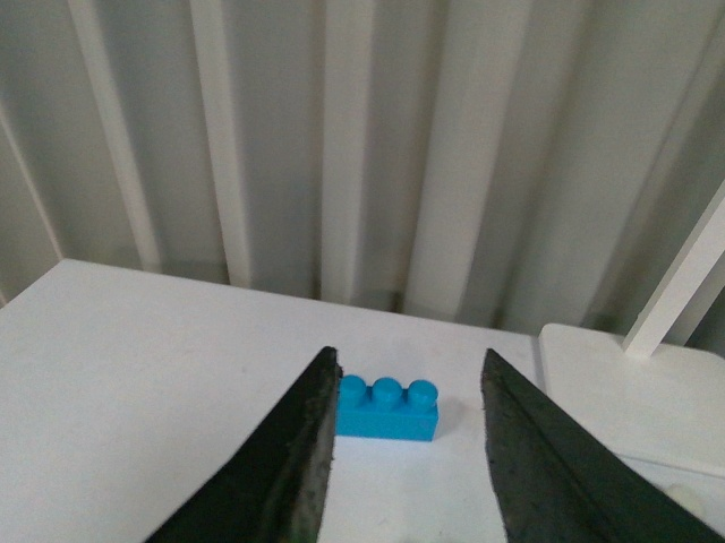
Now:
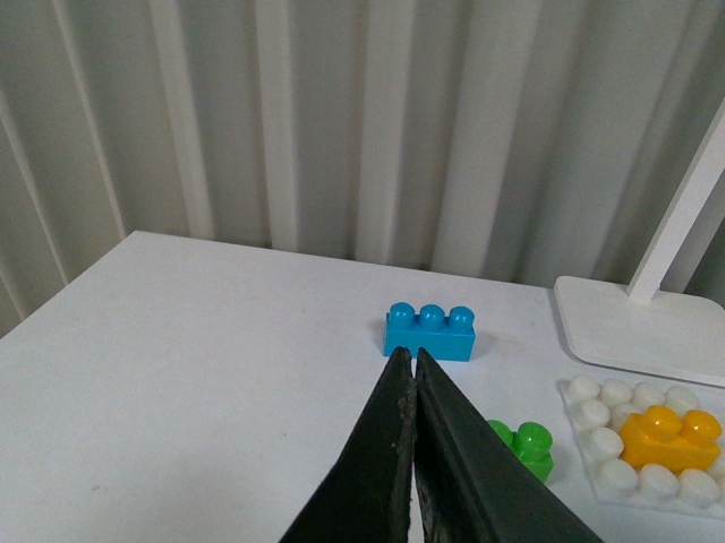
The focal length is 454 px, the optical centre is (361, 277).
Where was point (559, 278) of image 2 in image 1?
[545, 327]
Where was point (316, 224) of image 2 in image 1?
[273, 254]
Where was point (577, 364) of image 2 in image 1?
hidden
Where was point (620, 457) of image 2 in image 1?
out of view
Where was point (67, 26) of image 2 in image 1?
out of view
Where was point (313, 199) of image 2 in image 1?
[268, 228]
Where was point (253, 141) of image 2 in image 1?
[198, 161]
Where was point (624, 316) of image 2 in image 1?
[618, 378]
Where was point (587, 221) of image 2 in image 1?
[579, 263]
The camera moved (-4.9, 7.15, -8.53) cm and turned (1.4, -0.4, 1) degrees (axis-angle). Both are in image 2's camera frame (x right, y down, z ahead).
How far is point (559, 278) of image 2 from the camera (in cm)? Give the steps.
Same point in image 1: (545, 327)
Lens distortion: small
With the camera's turn undone = (545, 327) rotated by (-1.4, 0.4, -1) degrees = (550, 335)
Parallax in y = 335 - 278 = 57 px
Pixels from centre = 335 - 277 = 58 px
Depth = (focal length * move down - pixels from centre * move ahead) / parallax = (454 * 7.15 - 58 * (-8.53)) / 57 = (3246.1 - (-494.74)) / 57 = 3740.84 / 57 = 65.6 cm
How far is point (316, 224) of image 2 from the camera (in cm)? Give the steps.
Same point in image 1: (273, 254)
Lens distortion: small
With the camera's turn undone = (273, 254) rotated by (-1.4, 0.4, -1) degrees = (276, 267)
Parallax in y = 267 - 224 = 43 px
Pixels from centre = 267 - 277 = -10 px
Depth = (focal length * move down - pixels from centre * move ahead) / parallax = (454 * 7.15 - (-10) * (-8.53)) / 43 = (3246.1 - 85.3) / 43 = 3160.8 / 43 = 73.5 cm
